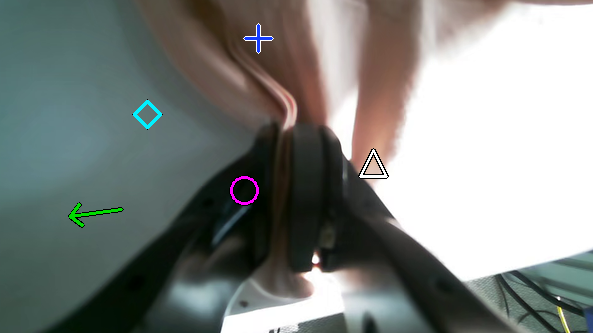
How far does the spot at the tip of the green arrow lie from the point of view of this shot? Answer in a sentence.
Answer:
From the viewpoint of this photo, the spot at the tip of the green arrow is 5.0 inches away.
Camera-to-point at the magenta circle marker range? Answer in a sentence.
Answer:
The photo places the point at the magenta circle marker at a depth of 3.6 inches.
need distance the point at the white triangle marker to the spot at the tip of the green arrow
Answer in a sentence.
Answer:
The estimated distance from the spot at the tip of the green arrow to the point at the white triangle marker is 4.8 inches.
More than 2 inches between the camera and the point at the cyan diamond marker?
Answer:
yes
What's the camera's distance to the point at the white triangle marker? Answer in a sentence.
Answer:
The camera sees the point at the white triangle marker at a depth of 5.7 inches.
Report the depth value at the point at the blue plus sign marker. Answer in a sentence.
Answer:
In camera coordinates, the point at the blue plus sign marker has a depth of 4.9 inches.
